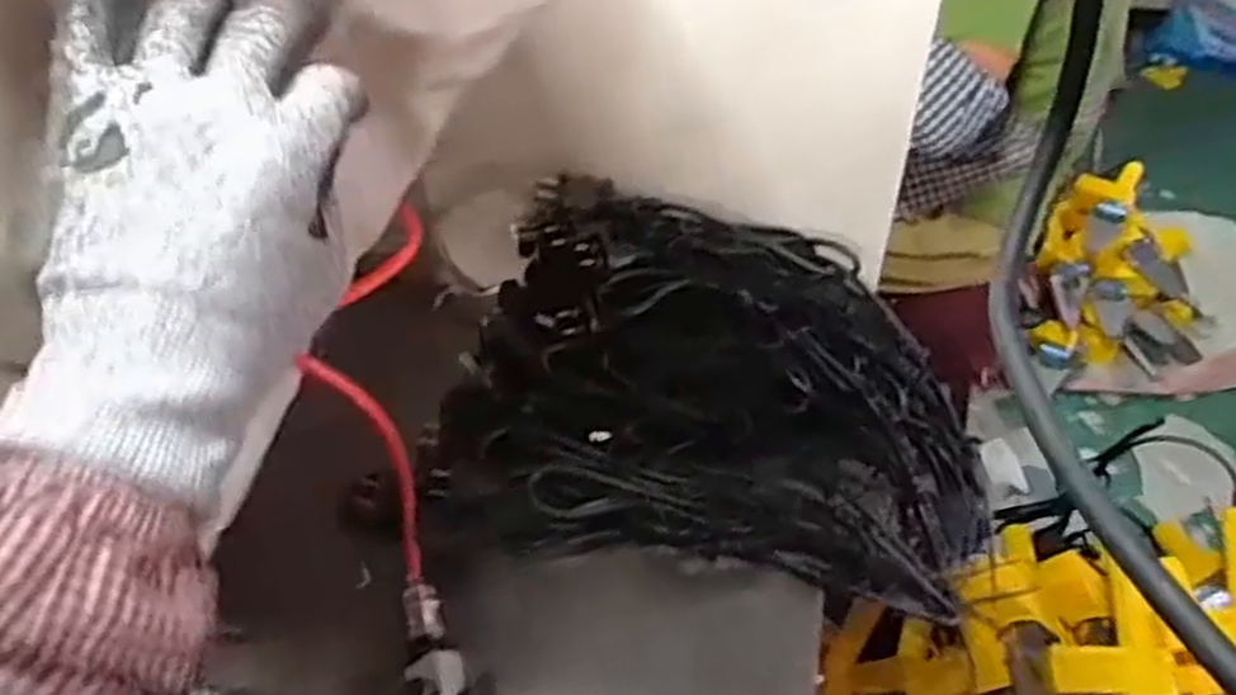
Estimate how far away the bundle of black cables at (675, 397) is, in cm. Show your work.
Endpoints: (447, 397), (989, 537)
True span ≈ 39.0 cm
Span in the image = √((989 − 447)² + (537 − 397)²) = 560 px
Focal length ≈ 990 px
Distance = focal length × true span ÷ span in the image = 990 × 39.0 ÷ 560 = 68.9 cm
